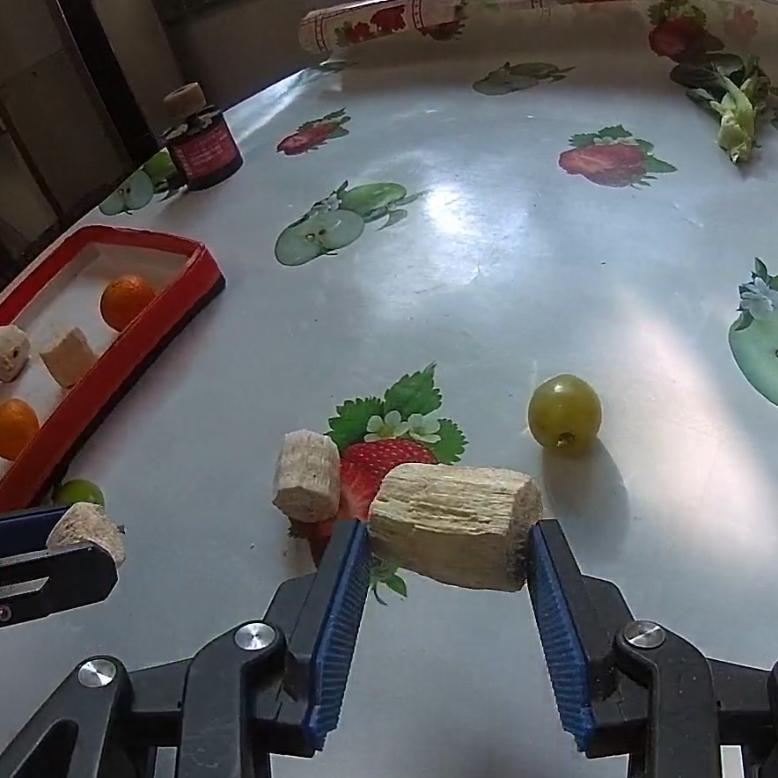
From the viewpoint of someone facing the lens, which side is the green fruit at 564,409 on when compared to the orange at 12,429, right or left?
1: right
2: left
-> 2: left
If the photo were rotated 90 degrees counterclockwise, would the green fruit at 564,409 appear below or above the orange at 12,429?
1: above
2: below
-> 1: above
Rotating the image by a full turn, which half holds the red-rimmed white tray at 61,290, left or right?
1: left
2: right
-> 1: left
